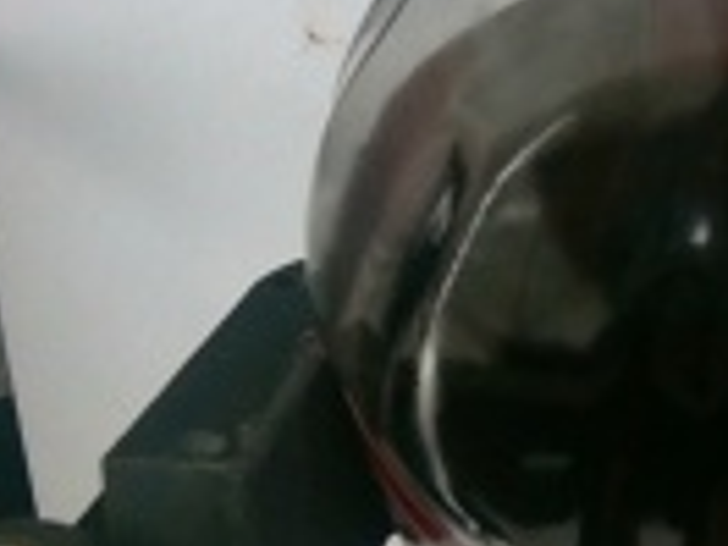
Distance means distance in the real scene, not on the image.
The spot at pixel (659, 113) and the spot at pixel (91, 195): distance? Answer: 23.7 centimetres
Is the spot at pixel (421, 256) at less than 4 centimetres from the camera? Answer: no
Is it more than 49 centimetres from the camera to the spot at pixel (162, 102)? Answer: no
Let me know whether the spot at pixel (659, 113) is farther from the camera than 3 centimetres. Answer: yes
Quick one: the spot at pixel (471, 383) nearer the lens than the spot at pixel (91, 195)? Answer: yes
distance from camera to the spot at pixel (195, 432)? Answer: 7.4 centimetres
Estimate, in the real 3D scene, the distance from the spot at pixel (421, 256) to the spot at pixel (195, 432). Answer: 1.7 centimetres
